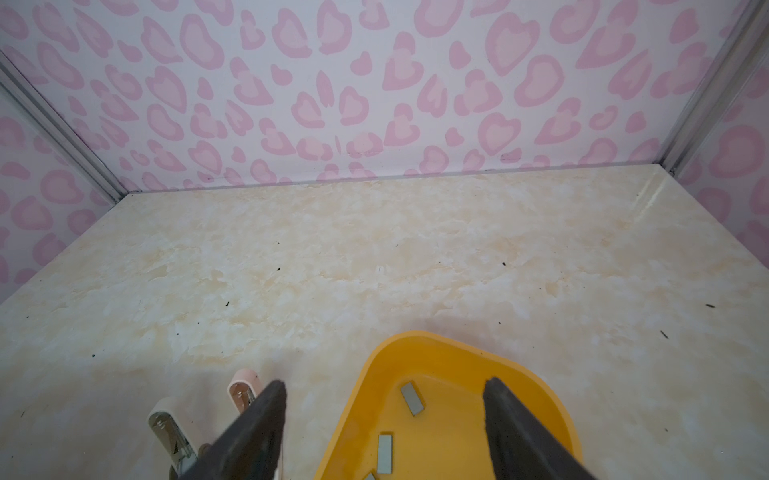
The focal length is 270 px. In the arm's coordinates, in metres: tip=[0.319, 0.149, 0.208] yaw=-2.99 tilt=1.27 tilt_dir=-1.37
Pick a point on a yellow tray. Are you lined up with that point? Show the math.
Yellow tray: at (439, 441)
Going straight down, the gripper lands at: (416, 475)
Gap right in the picture ≈ 0.023 m
Gap up in the picture ≈ 0.023 m
Picture right, in the arm's axes = (cos(yaw), sin(yaw)) = (cos(-2.99), sin(-2.99)) = (-0.989, -0.151)
Picture up, in the arm's axes = (-sin(yaw), cos(yaw)) = (0.151, -0.989)
Move = gap right * picture right + gap up * picture up = 0.023 * (-0.989, -0.151) + 0.023 * (0.151, -0.989) = (-0.019, -0.026) m
Goal = tip + move = (0.319, 0.149) + (-0.019, -0.026) = (0.300, 0.123) m
Length of the move = sqrt((-0.019)^2 + (-0.026)^2) = 0.032 m
Lined up (within 0.02 m)? 0.032 >= 0.02, so no
